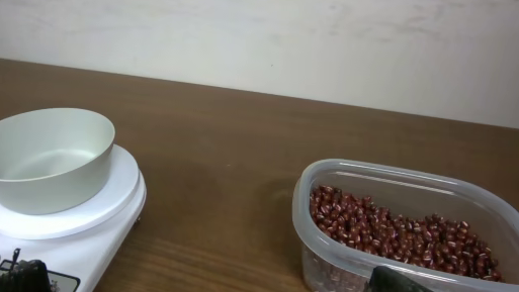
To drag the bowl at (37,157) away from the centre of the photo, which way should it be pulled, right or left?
left
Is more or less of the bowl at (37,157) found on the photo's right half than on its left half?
less
